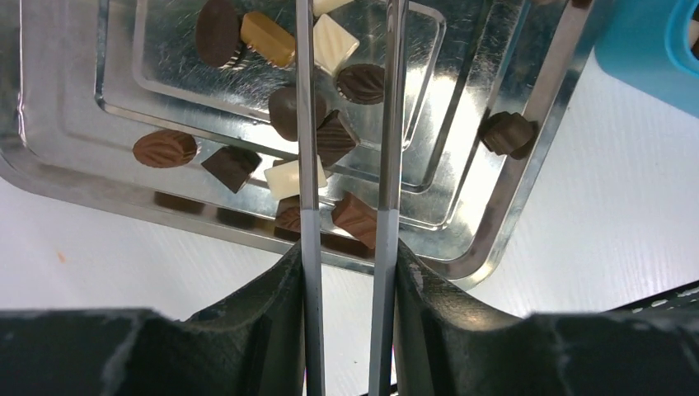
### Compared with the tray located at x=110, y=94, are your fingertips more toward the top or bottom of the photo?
bottom

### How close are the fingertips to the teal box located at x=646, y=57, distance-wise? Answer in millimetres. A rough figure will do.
183

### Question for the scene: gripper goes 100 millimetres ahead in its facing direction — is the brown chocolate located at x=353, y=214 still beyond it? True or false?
false

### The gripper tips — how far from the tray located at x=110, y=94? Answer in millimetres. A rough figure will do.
189

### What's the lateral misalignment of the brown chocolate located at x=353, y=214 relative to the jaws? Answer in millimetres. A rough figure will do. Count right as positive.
1

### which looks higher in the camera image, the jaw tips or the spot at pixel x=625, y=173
the spot at pixel x=625, y=173

